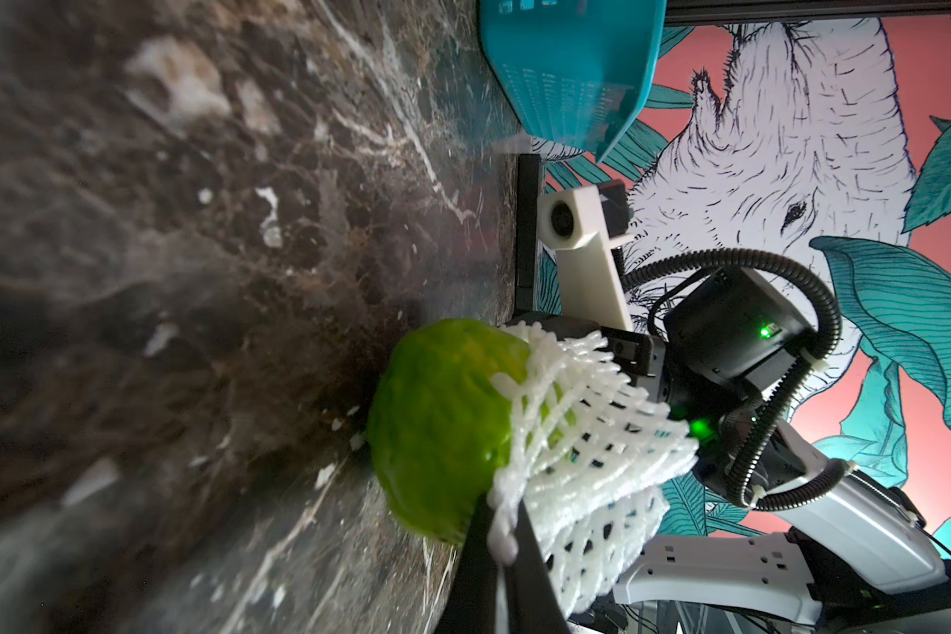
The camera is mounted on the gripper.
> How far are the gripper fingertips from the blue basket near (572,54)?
22.9 cm
